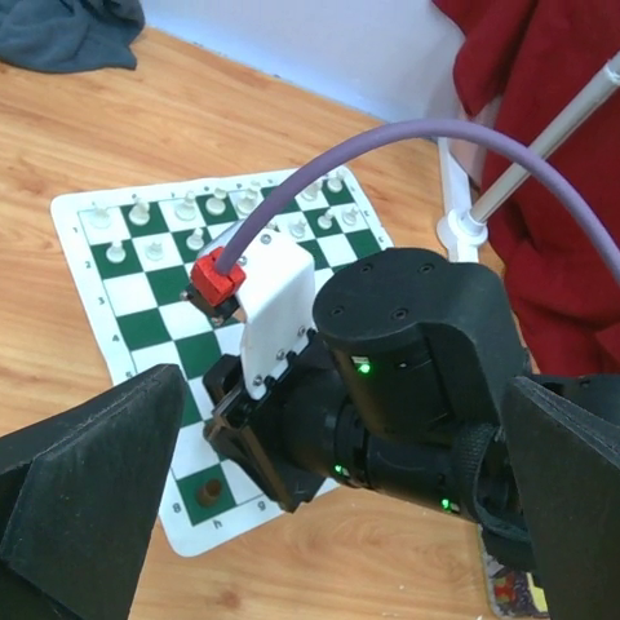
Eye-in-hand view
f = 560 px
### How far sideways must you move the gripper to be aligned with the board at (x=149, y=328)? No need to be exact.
Measured sideways from the fingers, the position of the board at (x=149, y=328) is 17 cm left.

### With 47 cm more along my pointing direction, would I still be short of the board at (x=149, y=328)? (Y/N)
N.

